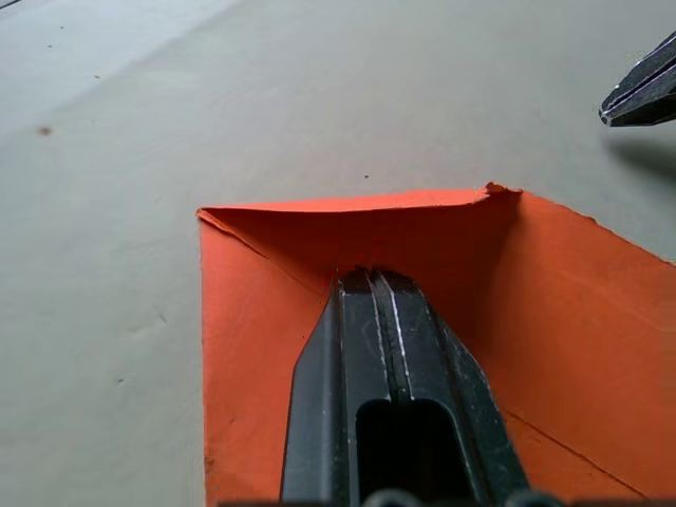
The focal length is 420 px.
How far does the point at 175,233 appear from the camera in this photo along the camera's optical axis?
108mm

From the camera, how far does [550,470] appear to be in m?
0.082

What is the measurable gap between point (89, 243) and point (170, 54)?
0.277 ft

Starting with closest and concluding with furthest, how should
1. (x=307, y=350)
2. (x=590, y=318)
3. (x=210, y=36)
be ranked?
(x=307, y=350) → (x=590, y=318) → (x=210, y=36)

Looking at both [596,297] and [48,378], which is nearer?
[48,378]

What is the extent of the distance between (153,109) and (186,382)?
9.1 cm

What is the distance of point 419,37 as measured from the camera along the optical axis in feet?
0.615

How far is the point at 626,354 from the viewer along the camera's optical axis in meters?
0.097

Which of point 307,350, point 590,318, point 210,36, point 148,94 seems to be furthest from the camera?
point 210,36

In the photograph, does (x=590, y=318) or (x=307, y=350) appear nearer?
(x=307, y=350)

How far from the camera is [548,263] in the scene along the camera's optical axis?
10.9 centimetres

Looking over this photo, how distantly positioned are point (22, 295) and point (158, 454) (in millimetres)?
49

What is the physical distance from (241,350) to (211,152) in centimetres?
6.6

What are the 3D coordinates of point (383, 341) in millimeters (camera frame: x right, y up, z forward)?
(7, -14, 66)

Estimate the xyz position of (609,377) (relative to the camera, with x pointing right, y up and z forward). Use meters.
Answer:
(0.062, -0.029, 0.094)

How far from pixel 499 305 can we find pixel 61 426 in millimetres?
97

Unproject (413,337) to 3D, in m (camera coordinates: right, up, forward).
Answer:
(0.012, -0.014, 0.067)

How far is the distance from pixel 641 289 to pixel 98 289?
136mm

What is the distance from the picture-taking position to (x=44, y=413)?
3.18 inches

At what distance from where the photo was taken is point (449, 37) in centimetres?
19.1

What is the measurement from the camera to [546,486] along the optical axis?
80mm

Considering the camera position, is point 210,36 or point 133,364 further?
point 210,36

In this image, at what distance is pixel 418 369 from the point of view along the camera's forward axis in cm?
6.2
